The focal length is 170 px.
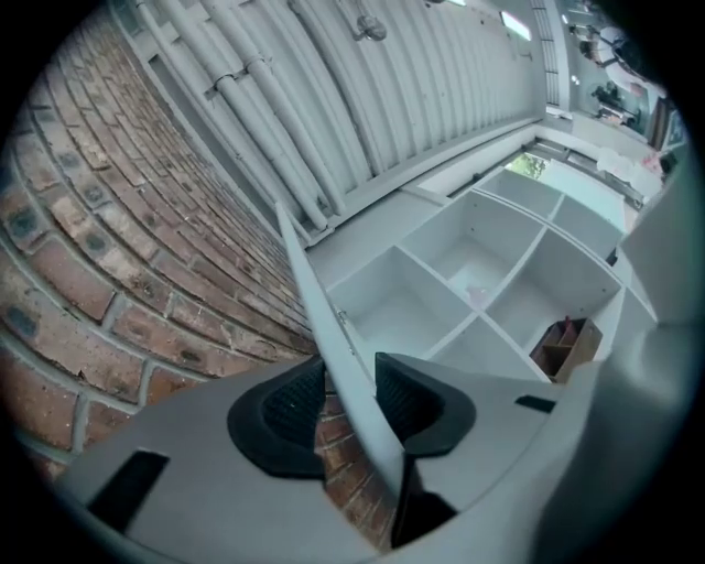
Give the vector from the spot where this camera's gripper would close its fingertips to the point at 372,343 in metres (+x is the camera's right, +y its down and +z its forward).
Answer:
(0.070, 0.190, 0.475)

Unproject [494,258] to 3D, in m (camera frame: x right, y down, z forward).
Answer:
(0.607, -0.081, 0.578)

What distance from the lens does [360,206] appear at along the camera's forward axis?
1256mm

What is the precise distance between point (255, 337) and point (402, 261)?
1.512 ft

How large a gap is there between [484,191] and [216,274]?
867 millimetres

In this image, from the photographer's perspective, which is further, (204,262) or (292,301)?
(292,301)

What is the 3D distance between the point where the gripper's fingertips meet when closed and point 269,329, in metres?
0.320

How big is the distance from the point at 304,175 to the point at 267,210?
1.267 ft

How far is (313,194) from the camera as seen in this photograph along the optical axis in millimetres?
1229

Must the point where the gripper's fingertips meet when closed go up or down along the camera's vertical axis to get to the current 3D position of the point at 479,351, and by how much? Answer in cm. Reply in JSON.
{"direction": "down", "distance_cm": 14.3}

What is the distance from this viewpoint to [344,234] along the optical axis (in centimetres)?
123.3

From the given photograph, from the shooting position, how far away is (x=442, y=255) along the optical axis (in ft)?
2.216

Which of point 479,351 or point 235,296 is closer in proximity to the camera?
point 235,296

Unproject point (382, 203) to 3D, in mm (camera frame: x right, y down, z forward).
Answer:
(258, -615, 1293)

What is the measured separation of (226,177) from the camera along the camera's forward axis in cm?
64.9

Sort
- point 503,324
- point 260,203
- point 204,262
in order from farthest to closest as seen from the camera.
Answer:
point 260,203 > point 503,324 > point 204,262

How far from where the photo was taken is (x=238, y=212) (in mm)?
592

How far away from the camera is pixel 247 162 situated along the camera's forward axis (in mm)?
604

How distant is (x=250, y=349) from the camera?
10.18 inches

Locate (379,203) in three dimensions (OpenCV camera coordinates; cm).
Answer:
(23.3, -62.2, 131.0)

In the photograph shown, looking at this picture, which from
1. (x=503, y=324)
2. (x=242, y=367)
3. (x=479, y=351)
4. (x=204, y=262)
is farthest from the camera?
(x=503, y=324)

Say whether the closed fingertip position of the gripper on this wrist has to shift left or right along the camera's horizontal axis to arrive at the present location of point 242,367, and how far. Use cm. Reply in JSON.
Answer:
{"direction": "left", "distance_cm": 18.1}

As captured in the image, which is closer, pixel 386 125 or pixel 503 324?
pixel 503 324

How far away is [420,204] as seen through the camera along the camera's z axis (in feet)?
3.650

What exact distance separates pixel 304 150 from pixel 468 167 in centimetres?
174.2

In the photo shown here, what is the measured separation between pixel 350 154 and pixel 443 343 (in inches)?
55.50

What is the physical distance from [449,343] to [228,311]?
0.442 metres
